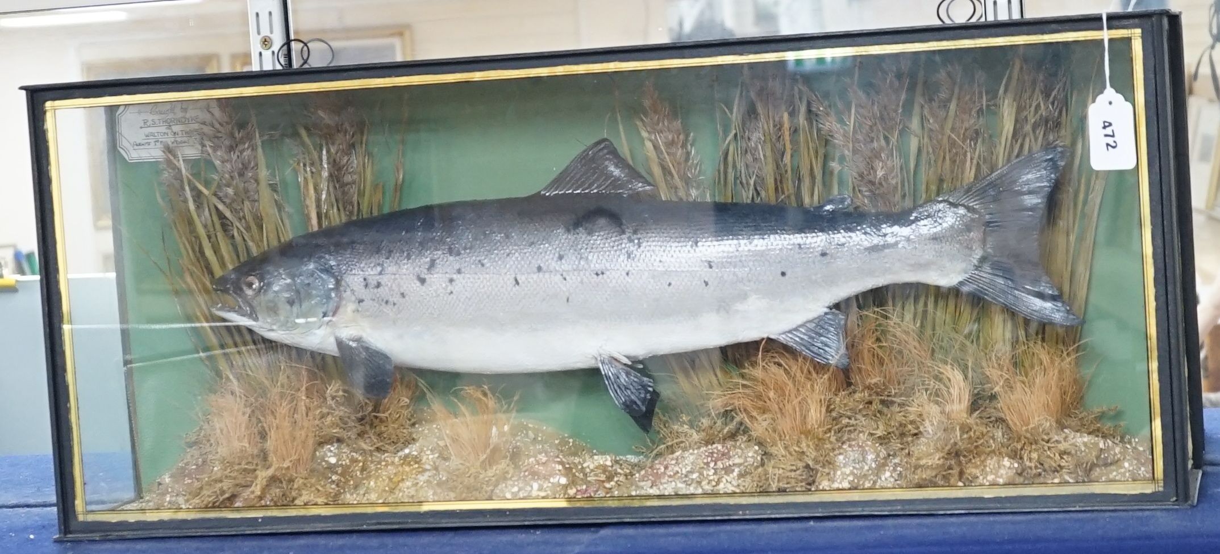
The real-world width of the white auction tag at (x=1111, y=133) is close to 0.038 m.
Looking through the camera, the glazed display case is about 1.187 m away.
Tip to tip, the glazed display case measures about 0.981 m.
